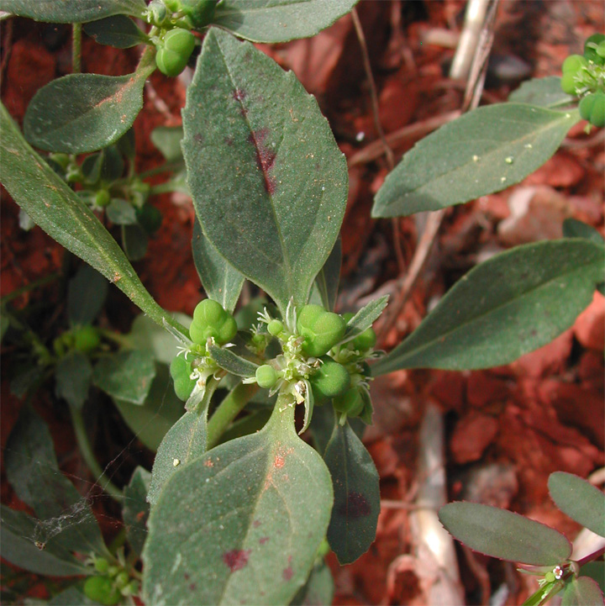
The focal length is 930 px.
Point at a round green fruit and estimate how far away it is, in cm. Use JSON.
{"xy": [319, 329], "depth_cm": 7.4}
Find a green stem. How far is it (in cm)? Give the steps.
Position in the image: (91, 455)
Edge pixels: (69, 407), (120, 502)
Apparent span = sqrt((120 - 69)**2 + (502 - 407)**2) = 108 px
Real span ~ 1.2 cm
Distance from the camera = focal length * real span / apparent span = 930 * 1.2 / 108 = 10.3 cm
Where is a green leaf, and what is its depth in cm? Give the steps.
Position in the image: (261, 167)
Edge pixels: (221, 31), (302, 303)
Apparent span = sqrt((302 - 221)**2 + (303 - 31)**2) = 284 px
Real span ~ 2.4 cm
Distance from the camera = focal length * real span / apparent span = 930 * 2.4 / 284 = 7.9 cm
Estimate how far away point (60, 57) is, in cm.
10.6
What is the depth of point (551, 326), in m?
0.098
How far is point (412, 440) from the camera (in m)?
0.125
